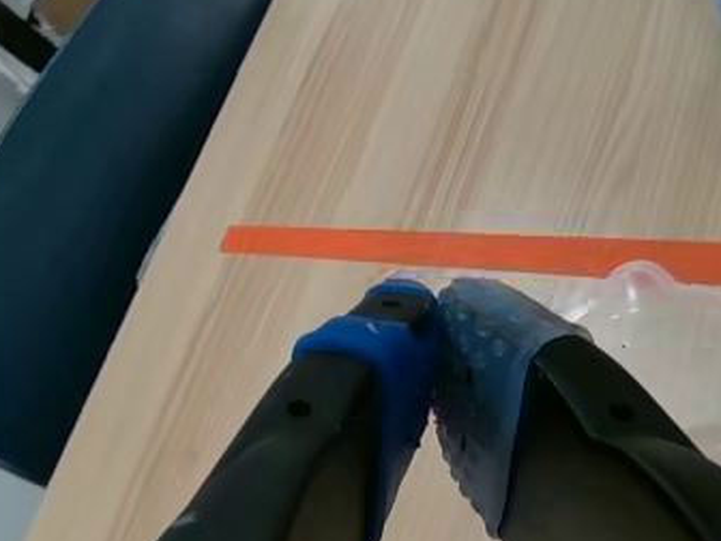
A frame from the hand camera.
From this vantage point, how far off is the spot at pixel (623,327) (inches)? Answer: 13.9
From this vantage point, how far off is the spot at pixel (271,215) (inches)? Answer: 20.6
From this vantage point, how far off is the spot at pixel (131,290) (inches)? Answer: 24.6
